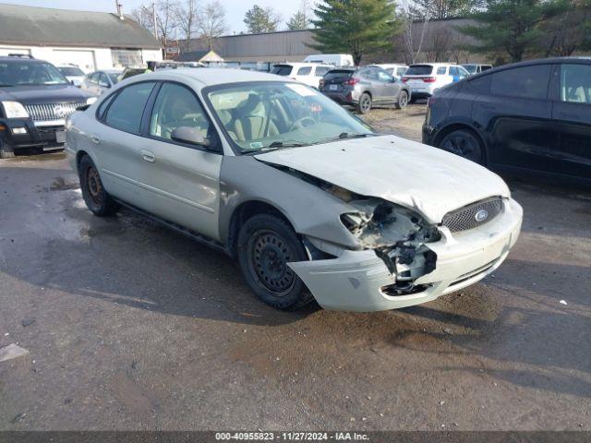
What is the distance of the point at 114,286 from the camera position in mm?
4043

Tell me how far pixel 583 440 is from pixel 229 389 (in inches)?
73.1

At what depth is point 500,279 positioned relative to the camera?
13.4 ft

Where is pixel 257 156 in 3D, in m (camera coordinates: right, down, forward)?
(-0.29, -0.49, 3.59)

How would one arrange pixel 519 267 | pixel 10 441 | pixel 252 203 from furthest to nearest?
pixel 519 267 → pixel 252 203 → pixel 10 441

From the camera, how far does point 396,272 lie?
2.88 m

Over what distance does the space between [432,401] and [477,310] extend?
3.79 feet

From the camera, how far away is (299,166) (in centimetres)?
329

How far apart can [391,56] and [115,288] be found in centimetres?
4344

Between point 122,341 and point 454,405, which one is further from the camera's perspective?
point 122,341

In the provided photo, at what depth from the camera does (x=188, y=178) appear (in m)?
4.00

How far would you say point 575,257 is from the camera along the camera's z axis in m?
4.52

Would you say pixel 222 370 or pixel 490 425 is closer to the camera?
pixel 490 425

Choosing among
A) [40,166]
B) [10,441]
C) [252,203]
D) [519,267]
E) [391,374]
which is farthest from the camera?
[40,166]

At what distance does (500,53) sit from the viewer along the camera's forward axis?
32688mm

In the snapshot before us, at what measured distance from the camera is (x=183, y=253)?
4715 millimetres

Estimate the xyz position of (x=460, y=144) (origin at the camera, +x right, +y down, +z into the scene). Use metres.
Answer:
(2.38, -1.11, 6.91)

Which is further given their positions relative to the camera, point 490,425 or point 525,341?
point 525,341

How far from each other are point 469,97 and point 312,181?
447 centimetres

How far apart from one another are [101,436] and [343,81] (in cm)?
1465

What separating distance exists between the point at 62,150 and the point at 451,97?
8.11 m

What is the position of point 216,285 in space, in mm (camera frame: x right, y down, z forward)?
(-665, 540, 4031)

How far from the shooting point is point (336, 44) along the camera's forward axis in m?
42.1
